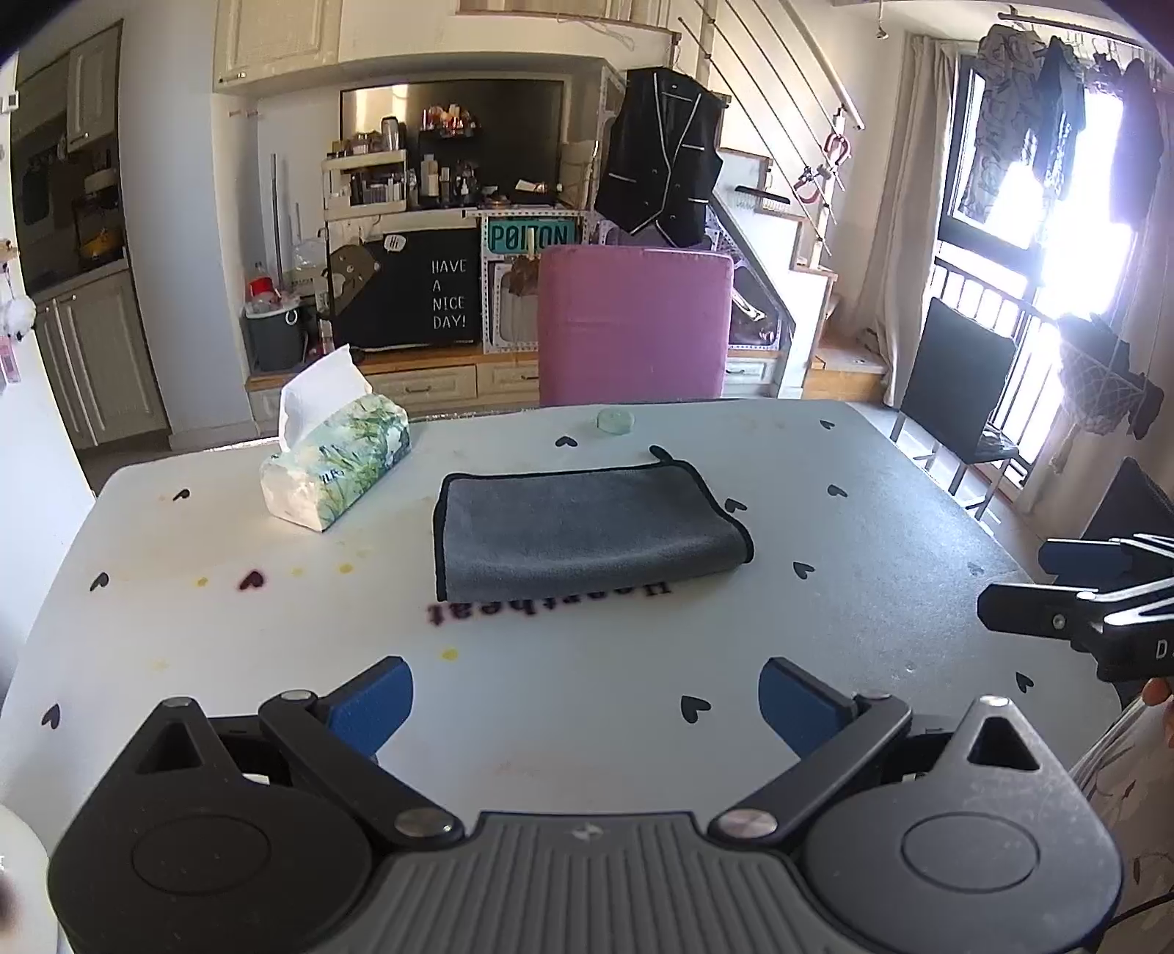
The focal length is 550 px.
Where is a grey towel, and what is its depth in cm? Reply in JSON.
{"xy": [588, 530], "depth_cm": 53.9}
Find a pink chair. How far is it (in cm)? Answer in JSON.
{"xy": [635, 327], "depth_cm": 192.3}
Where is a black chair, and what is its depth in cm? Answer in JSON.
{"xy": [962, 382], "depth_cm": 147.4}
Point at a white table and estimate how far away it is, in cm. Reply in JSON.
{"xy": [881, 514], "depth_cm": 62.2}
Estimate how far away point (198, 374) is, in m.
1.787
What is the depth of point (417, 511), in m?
0.565
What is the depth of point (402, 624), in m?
0.447
